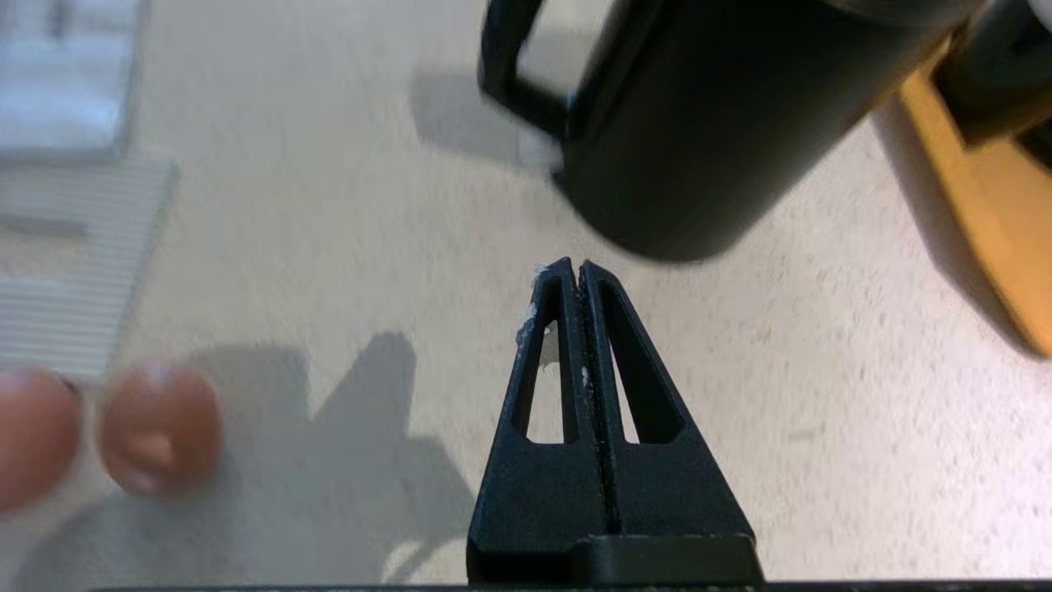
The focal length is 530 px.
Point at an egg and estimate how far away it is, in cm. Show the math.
Location: (159, 418)
Edge pixels: (159, 361), (159, 496)
Size in the image = 496 - 361 = 135 px
True size ≈ 5.8 cm
Distance from the camera = focal length × true size / size in the image = 530 × 5.8 / 135 = 22.8 cm
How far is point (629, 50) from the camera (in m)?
0.222
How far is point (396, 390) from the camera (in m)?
0.272
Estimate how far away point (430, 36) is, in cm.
34.8
